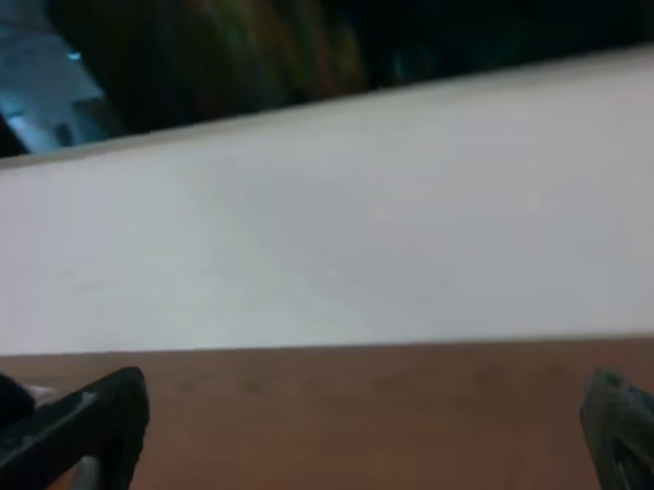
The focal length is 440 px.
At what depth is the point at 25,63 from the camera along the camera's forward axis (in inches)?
29.15

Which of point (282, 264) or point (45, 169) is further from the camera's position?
point (45, 169)

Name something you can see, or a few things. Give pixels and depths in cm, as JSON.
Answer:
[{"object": "pale wall", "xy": [382, 219], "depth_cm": 63.3}]

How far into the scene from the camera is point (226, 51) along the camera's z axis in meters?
0.643

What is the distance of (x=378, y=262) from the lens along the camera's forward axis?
656mm

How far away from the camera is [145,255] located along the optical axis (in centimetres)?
77.2

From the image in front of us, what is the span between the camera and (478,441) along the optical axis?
460 millimetres

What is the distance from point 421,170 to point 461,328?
247 mm

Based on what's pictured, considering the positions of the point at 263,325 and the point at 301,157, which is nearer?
the point at 301,157

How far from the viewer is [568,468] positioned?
40.1 centimetres

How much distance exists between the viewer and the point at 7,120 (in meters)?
0.786

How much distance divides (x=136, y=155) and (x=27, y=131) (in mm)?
225

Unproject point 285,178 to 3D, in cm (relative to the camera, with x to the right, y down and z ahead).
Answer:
(-5.9, -9.7, 65.5)

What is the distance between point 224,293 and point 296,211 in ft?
0.655

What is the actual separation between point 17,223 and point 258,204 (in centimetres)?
47.0

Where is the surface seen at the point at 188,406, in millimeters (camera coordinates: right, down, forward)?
(-193, 228, 640)

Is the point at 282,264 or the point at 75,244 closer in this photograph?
the point at 282,264

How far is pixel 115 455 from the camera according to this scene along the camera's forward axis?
8.9 cm
